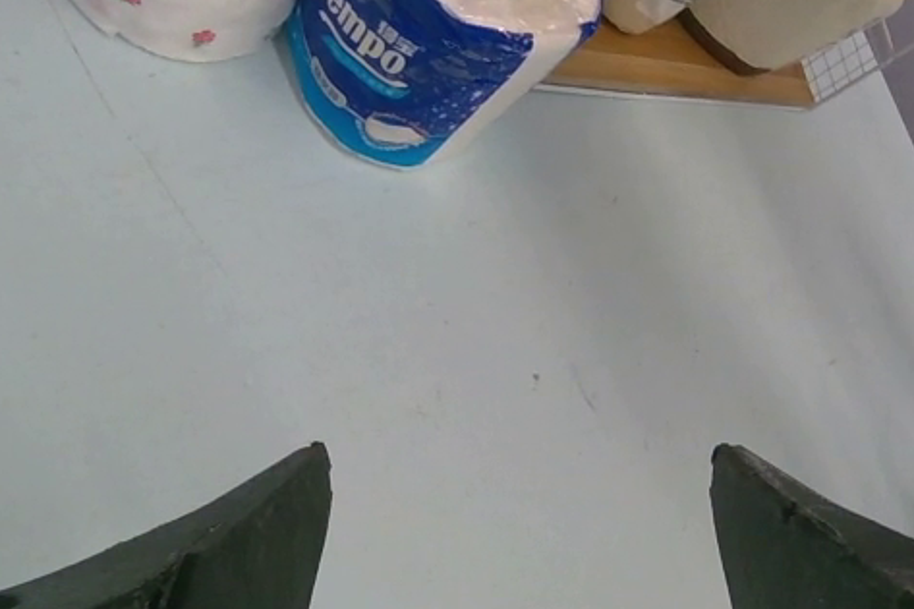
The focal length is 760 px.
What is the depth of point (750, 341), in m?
0.501
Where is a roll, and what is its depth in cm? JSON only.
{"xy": [435, 6], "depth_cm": 27.5}
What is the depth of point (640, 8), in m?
0.454
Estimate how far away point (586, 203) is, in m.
0.445
